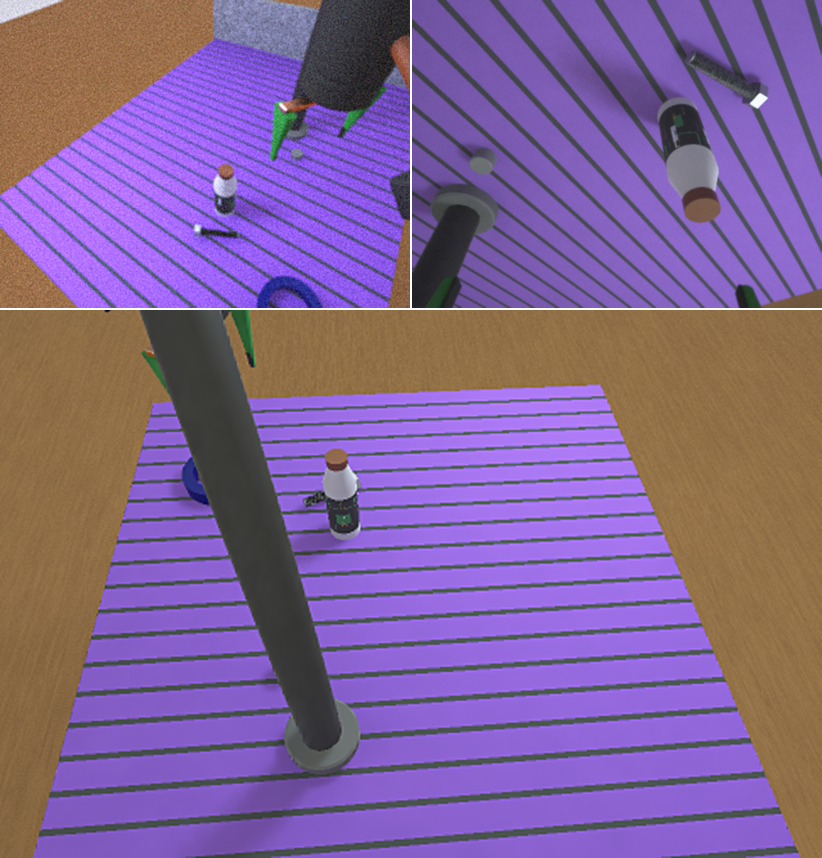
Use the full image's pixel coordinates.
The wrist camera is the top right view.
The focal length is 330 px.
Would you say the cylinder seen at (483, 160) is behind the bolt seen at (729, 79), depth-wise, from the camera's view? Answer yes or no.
Yes
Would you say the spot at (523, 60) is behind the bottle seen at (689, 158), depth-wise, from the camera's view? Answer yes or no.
Yes
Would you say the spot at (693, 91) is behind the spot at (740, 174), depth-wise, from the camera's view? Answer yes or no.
No
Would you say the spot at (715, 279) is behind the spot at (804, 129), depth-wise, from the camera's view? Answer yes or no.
Yes
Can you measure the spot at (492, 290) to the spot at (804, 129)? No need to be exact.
24 inches
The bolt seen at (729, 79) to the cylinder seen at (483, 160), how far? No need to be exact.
12 inches
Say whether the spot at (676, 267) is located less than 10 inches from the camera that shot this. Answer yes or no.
No
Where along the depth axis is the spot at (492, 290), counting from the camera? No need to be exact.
25 inches
